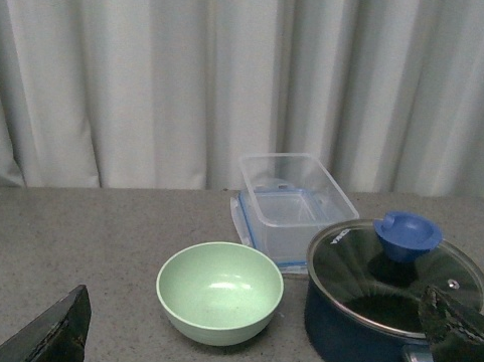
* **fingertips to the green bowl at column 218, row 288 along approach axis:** 28.9 cm
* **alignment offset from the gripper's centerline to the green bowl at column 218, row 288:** left 0.3 cm; down 25.5 cm
